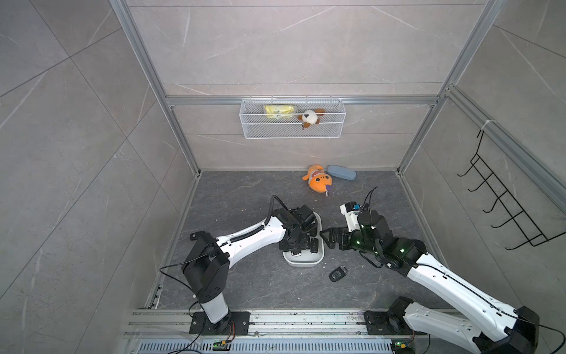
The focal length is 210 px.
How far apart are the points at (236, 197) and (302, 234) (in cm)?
48.9
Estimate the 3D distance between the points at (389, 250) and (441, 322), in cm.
22.9
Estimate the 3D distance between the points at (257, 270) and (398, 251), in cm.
55.7
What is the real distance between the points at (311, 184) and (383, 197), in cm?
38.6
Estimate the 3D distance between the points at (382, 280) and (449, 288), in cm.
42.3
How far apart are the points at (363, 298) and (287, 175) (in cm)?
69.9
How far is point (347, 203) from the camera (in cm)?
68.0
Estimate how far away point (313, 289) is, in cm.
82.9
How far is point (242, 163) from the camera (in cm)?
124.4
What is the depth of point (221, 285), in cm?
47.6
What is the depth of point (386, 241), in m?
0.560
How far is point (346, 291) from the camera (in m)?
0.823
